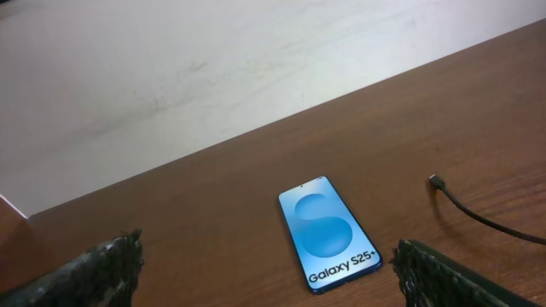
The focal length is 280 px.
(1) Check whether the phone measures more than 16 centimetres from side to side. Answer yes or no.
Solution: No
